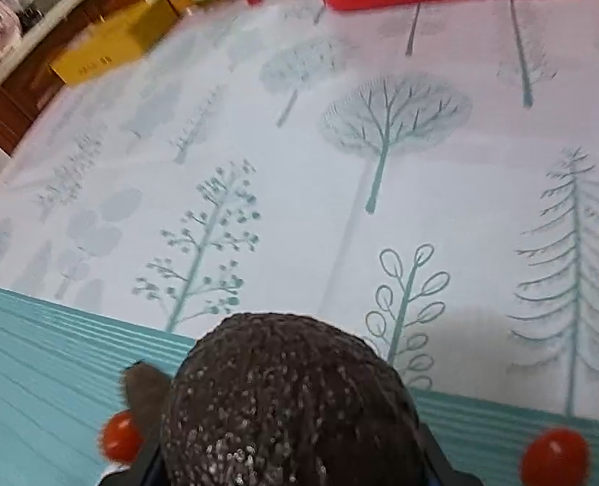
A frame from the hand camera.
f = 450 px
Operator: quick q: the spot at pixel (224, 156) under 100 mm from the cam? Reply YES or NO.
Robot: NO
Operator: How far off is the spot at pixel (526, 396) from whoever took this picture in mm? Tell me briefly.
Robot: Looks like 154 mm.
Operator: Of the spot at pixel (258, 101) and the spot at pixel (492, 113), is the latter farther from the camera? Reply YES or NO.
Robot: NO
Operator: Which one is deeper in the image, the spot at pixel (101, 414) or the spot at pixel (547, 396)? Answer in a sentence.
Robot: The spot at pixel (101, 414) is the more distant one.
